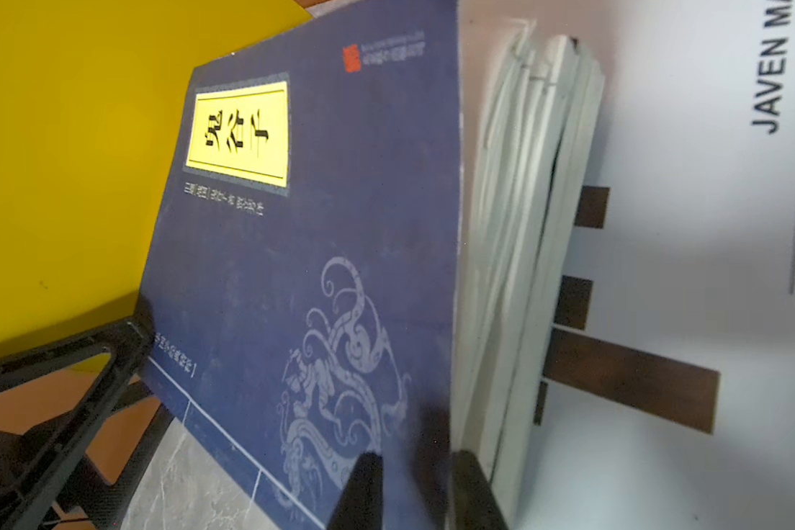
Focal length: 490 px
How far left or right, up or down, and forward or back must the fingertips move to reach the white book at (785, 304)? Use millimeters. A rough figure will do. -> Right by 79 millimetres, up by 24 millimetres, forward by 19 millimetres.
The yellow label at (238, 134): left or right of the hand? -> Left.
How deep is the yellow label at (238, 134) relative to the fingertips, in the gripper's pointing direction? Use millimeters. A rough figure will do. -> 110 millimetres.
The yellow label at (238, 134) relative to the end effector axis, up/down, as seen from the wrist camera? Use millimeters. A rough figure will do. -> Up by 27 millimetres.
